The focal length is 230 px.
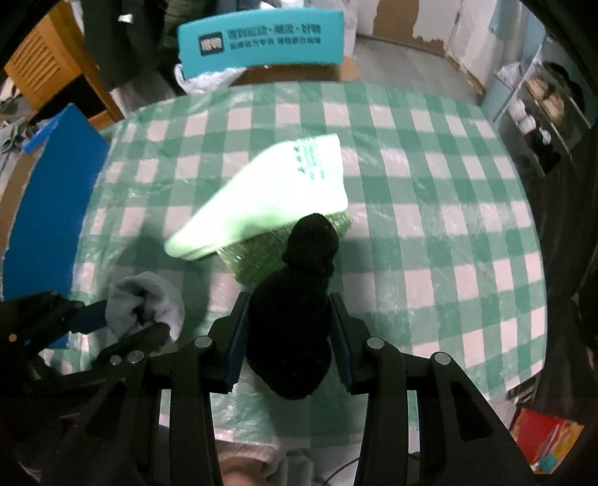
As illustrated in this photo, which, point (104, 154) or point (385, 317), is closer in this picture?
point (385, 317)

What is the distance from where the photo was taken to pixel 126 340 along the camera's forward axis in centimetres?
10.0

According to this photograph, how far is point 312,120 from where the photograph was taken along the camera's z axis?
0.813ft

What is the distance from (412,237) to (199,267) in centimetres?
20.8

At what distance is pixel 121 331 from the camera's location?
0.358 feet

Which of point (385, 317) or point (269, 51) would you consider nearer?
point (385, 317)

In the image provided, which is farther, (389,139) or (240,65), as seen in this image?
(240,65)

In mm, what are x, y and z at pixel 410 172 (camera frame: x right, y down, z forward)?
(136, -78, 226)

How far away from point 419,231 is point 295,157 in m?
0.141

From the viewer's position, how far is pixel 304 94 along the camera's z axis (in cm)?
25.1

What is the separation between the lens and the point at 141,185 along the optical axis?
23.0 centimetres

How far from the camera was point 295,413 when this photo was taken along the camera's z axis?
14.6 cm

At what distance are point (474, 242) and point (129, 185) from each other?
1.330ft

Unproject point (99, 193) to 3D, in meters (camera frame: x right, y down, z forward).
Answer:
(-0.249, -0.064, 0.222)

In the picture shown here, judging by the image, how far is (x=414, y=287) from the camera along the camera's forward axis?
18.8cm

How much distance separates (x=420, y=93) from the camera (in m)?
0.239

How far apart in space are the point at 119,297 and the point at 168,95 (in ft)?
2.774

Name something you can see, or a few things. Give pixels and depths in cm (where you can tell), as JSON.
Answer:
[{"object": "rolled black sock", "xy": [299, 299], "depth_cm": 9.8}, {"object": "pack", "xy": [268, 198], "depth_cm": 17.6}, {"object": "blue board", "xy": [48, 194]}, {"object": "box", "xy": [257, 258], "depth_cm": 17.7}]
